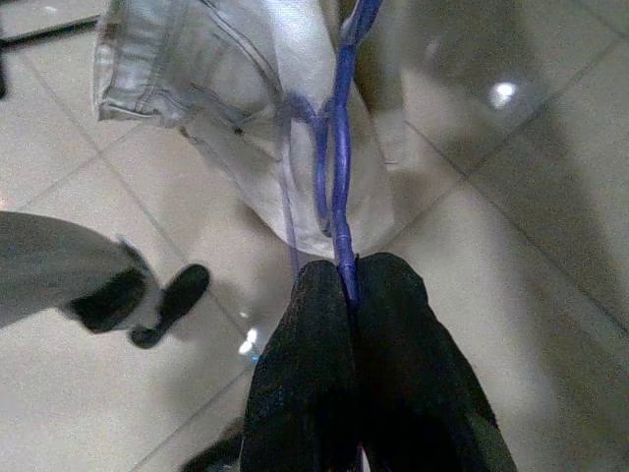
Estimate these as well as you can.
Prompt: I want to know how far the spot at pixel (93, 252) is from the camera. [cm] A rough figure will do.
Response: 40

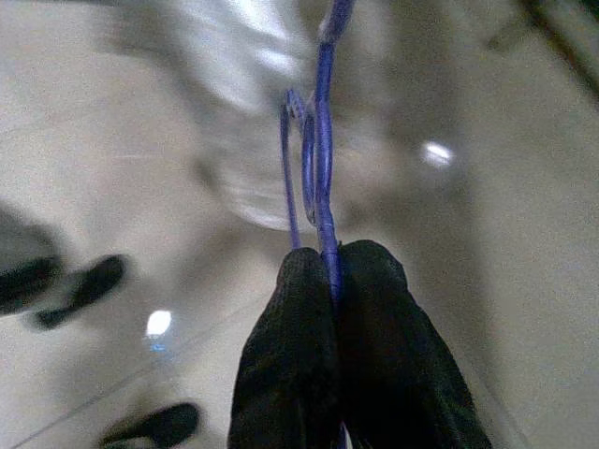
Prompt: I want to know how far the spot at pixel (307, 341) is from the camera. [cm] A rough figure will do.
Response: 6

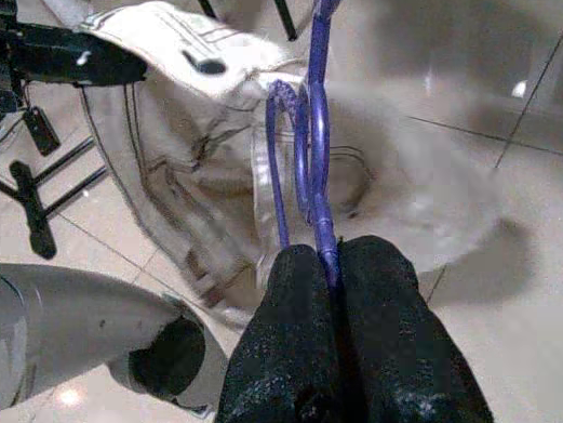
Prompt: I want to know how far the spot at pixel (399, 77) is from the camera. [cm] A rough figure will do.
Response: 101

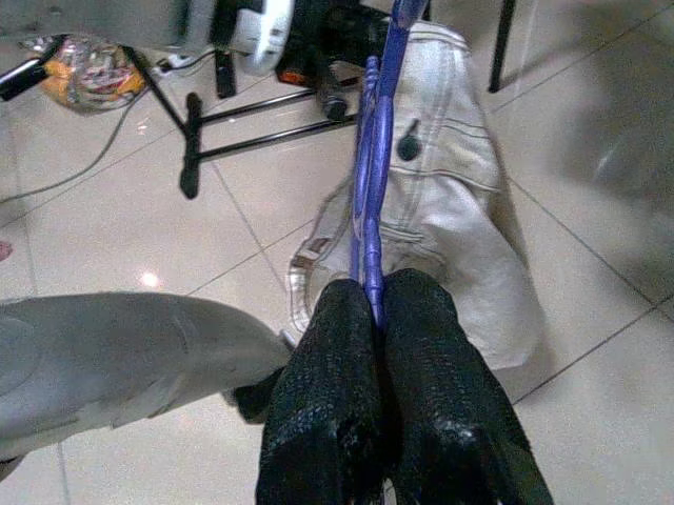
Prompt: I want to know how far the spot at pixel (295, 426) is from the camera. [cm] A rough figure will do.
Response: 6

